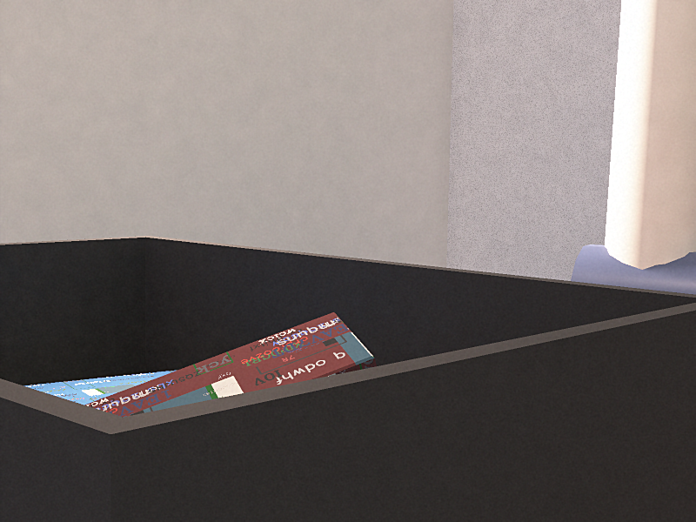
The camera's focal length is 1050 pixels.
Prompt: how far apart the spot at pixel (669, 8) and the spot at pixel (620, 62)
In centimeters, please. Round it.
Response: 6 cm.

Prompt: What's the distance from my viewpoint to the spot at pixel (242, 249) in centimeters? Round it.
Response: 62 cm.

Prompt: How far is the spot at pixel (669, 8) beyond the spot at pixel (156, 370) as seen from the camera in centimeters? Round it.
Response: 13 cm.

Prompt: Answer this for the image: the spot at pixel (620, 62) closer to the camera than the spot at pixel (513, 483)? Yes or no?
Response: No.

